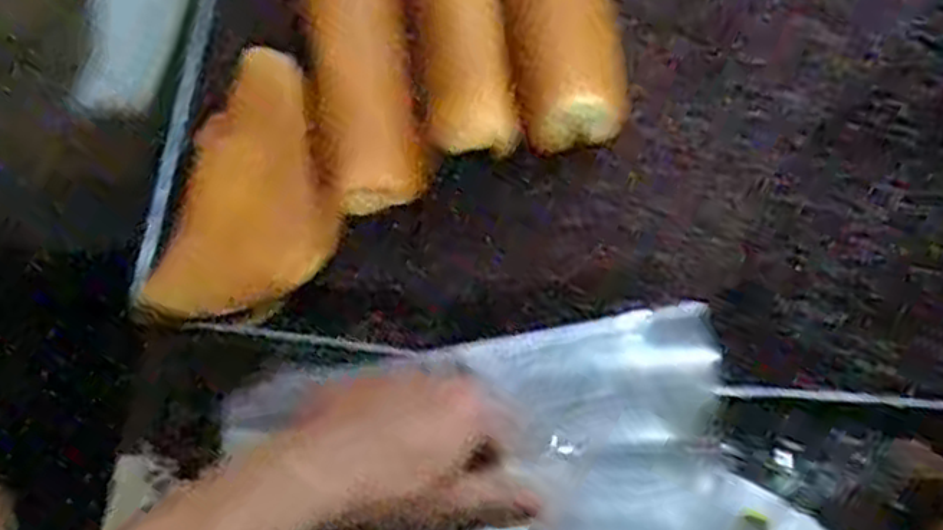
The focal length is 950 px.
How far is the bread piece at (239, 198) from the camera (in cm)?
47.1
